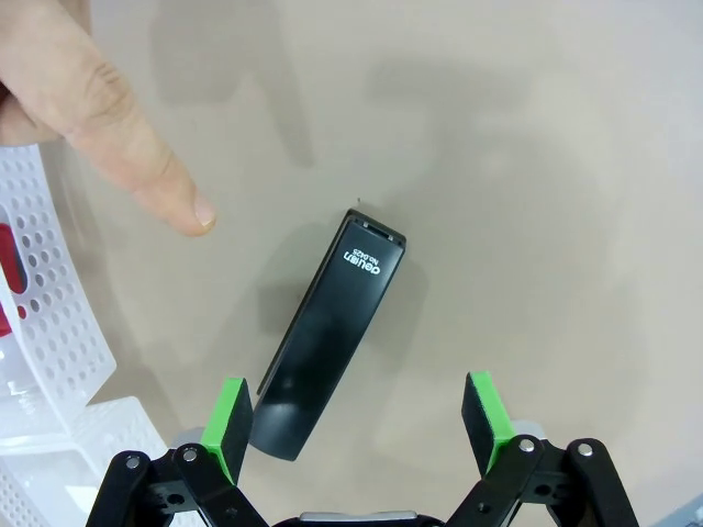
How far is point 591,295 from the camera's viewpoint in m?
0.200

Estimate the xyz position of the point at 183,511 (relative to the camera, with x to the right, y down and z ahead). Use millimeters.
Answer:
(-45, 64, 86)

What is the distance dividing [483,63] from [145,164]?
162 millimetres

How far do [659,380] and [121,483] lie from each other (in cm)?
30.4

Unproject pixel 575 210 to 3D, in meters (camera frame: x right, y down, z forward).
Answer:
(0.119, -0.033, 0.188)

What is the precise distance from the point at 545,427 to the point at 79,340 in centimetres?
29.4

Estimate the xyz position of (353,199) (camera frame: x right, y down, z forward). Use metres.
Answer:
(0.000, -0.036, 0.194)

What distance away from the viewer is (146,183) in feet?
0.337

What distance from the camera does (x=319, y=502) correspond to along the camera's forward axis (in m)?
0.246

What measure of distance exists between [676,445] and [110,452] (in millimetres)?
409

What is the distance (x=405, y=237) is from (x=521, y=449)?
125 mm

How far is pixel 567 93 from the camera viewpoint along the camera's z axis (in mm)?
173

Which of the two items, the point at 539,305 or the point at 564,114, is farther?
the point at 539,305

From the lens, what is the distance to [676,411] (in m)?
0.217

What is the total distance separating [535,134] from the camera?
0.180 meters

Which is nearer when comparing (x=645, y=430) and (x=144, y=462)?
(x=144, y=462)

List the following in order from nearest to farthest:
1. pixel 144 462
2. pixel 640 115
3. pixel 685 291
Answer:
pixel 144 462 < pixel 640 115 < pixel 685 291

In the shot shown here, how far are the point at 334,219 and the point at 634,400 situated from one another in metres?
0.234

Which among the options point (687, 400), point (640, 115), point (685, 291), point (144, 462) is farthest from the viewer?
point (687, 400)

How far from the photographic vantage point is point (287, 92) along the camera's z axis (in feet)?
0.599

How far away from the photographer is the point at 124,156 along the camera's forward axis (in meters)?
0.094

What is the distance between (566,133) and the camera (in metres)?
0.179

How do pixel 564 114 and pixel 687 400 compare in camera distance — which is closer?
pixel 564 114
